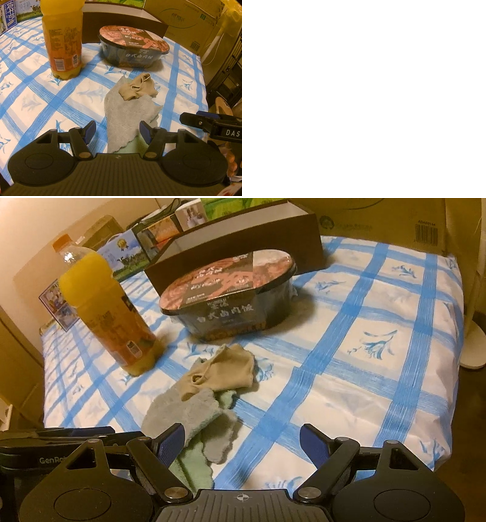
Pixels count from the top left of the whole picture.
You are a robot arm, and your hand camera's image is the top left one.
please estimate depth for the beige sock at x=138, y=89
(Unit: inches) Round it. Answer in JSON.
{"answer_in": 10}

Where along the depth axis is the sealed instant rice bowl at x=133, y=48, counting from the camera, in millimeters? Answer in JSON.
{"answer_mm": 246}

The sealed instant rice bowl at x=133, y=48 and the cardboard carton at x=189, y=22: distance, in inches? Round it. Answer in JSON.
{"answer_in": 18}

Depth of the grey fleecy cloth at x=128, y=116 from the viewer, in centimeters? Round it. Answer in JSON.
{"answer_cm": 20}

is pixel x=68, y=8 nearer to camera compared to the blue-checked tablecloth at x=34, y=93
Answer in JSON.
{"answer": true}

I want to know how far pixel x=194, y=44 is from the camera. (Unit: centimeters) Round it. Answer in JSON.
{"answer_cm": 49}

